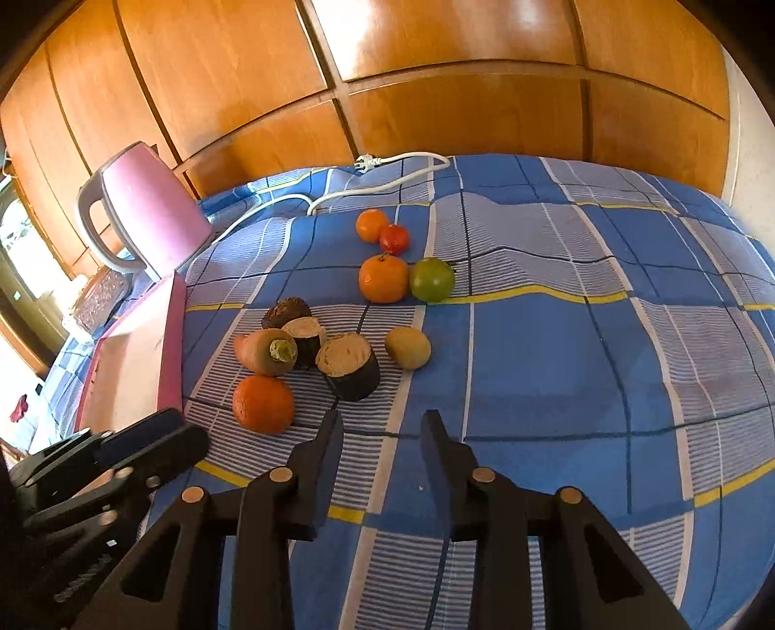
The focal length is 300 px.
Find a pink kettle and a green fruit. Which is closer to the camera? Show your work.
Pink kettle: at (151, 211), depth ≈ 31.9 cm
Green fruit: at (431, 278), depth ≈ 20.2 cm
Depths: 20.2 < 31.9
Closer: green fruit
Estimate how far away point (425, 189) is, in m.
0.33
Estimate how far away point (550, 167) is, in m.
0.31
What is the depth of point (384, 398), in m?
0.17
